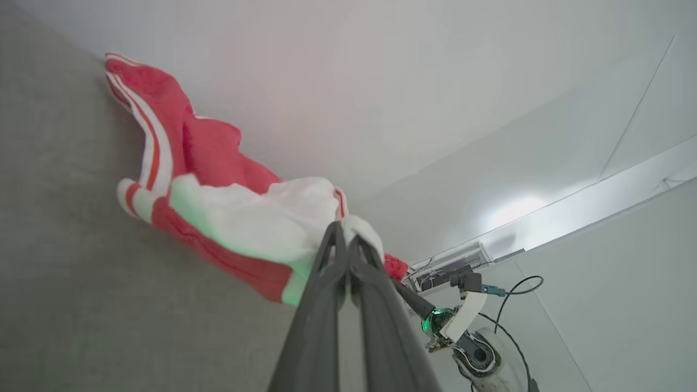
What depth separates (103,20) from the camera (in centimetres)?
31.3

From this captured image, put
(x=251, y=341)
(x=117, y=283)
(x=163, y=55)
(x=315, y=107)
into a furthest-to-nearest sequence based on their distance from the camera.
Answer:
(x=315, y=107), (x=163, y=55), (x=251, y=341), (x=117, y=283)

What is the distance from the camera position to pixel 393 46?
17.31 inches

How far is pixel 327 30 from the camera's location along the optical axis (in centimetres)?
39.3

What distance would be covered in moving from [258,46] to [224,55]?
52 mm

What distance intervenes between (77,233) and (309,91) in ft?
1.27

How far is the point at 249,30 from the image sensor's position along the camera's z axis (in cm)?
37.2

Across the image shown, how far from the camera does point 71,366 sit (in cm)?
11.7

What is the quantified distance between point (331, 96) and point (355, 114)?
0.213 ft

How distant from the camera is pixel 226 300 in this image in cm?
21.3

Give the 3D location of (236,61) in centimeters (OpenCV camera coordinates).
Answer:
(-16.8, -18.9, 40.0)

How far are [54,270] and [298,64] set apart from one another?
0.39 m

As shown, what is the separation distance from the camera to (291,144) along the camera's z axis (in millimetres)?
551

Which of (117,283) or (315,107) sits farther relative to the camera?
(315,107)

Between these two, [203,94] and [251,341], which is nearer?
[251,341]

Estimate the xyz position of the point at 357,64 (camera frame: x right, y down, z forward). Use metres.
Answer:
(0.017, -0.207, 0.450)

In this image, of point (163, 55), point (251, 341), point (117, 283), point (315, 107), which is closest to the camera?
point (117, 283)

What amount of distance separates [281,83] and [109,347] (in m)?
0.41

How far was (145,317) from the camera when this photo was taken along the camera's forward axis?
157 mm

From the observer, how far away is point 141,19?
0.33 meters

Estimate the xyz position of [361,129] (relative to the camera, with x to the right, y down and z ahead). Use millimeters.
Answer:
(29, -123, 564)

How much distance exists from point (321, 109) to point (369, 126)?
0.11m

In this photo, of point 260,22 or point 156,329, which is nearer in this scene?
point 156,329
